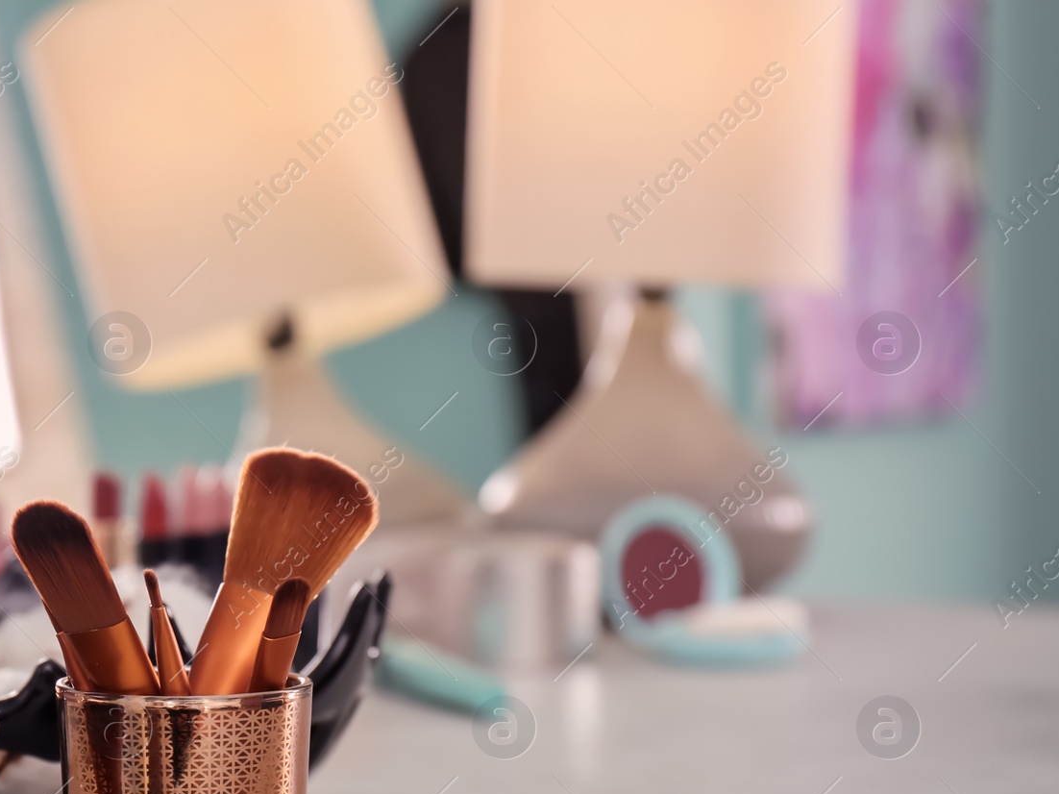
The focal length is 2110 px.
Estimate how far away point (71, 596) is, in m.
0.513
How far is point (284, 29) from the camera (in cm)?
114.4
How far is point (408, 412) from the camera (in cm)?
155.8
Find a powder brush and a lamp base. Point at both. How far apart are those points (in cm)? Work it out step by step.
Powder brush: pixel (89, 658), depth ≈ 52.3 cm
Lamp base: pixel (651, 448), depth ≈ 118.2 cm
Gap across the image ≈ 25.7 cm
Depth gap = 118.2 - 52.3 = 65.9 cm
Total distance = √(gap across the image² + depth gap²) = √(25.7² + 65.9²) = 70.7 cm
